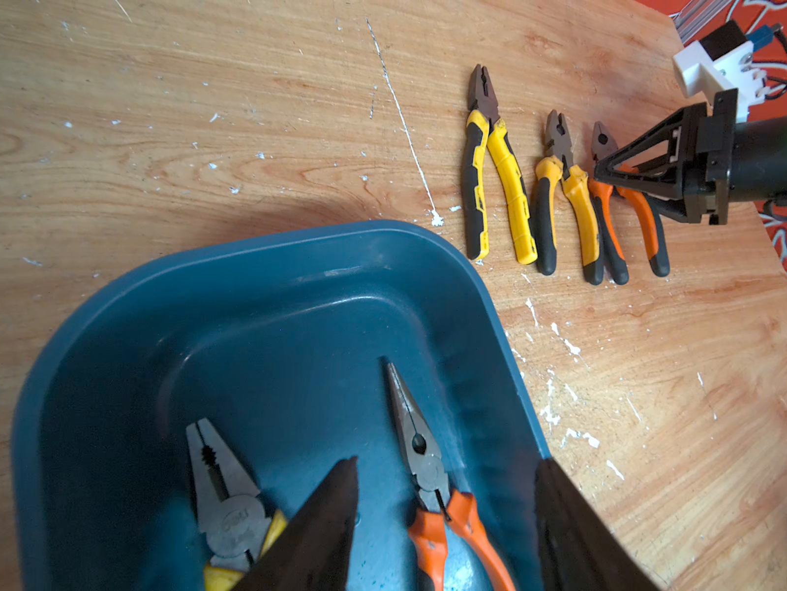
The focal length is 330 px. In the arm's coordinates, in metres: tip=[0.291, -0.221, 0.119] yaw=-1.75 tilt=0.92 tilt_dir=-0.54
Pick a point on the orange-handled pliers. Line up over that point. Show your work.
Orange-handled pliers: pixel (458, 513)
Where the gripper would land: (363, 451)
Offset right in the image ~ 0.049 m
Offset up in the image ~ -0.029 m
Image right, in the arm's axes = (cos(yaw), sin(yaw)) = (cos(-1.75), sin(-1.75)) = (-0.178, -0.984)
Image up, in the arm's axes = (-sin(yaw), cos(yaw)) = (0.984, -0.178)
Move = offset right * image right + offset up * image up = 0.049 * (-0.178, -0.984) + (-0.029) * (0.984, -0.178) = (-0.037, -0.043) m
Goal = tip + move = (0.291, -0.221) + (-0.037, -0.043) = (0.254, -0.264) m
Distance to move = sqrt((-0.037)**2 + (-0.043)**2) = 0.057 m
Lined up before the move (within 0.02 m)? 0.057 >= 0.02, so no
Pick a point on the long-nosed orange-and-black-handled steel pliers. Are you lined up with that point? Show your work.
Long-nosed orange-and-black-handled steel pliers: pixel (602, 140)
Where the gripper would land: (363, 451)
Offset right in the image ~ 0.226 m
Offset up in the image ~ 0.274 m
Image right, in the arm's axes = (cos(yaw), sin(yaw)) = (cos(-1.75), sin(-1.75)) = (-0.178, -0.984)
Image up, in the arm's axes = (-sin(yaw), cos(yaw)) = (0.984, -0.178)
Move = offset right * image right + offset up * image up = 0.226 * (-0.178, -0.984) + 0.274 * (0.984, -0.178) = (0.229, -0.271) m
Goal = tip + move = (0.291, -0.221) + (0.229, -0.271) = (0.520, -0.492) m
Distance to move = sqrt(0.229**2 + (-0.271)**2) = 0.355 m
Lined up (within 0.02 m)? 0.355 >= 0.02, so no
